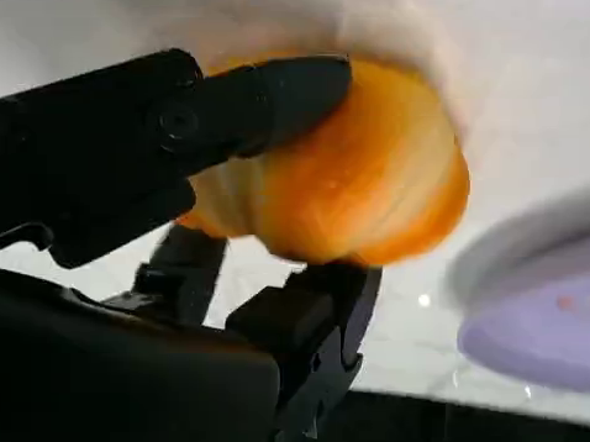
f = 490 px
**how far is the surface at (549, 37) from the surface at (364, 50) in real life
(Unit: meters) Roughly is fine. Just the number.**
0.05

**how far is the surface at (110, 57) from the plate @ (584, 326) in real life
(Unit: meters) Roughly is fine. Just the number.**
0.25

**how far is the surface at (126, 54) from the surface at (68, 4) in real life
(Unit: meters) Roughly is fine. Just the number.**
0.02

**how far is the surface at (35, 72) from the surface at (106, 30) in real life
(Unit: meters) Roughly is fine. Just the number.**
0.04

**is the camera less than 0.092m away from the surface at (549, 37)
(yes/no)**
No

